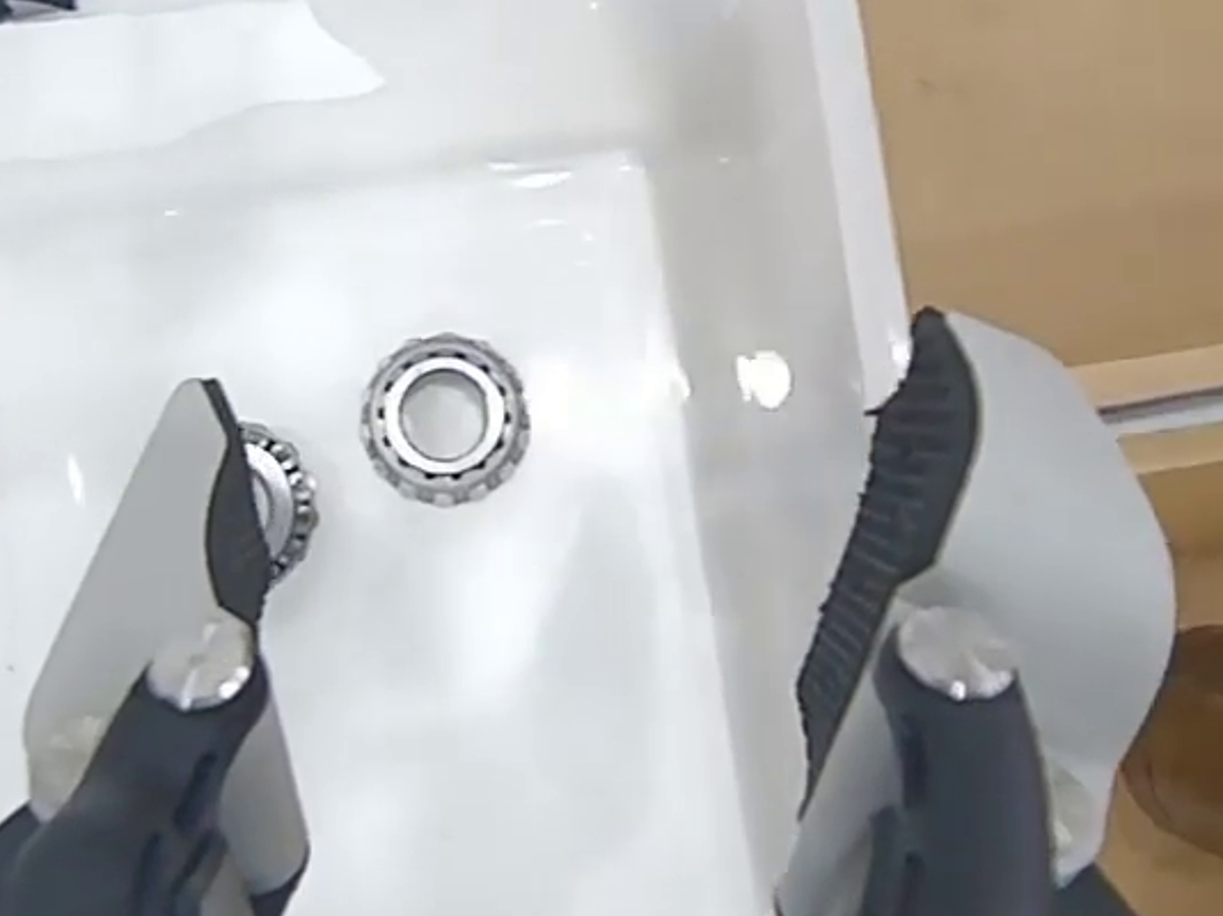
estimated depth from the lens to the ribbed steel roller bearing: 10 inches
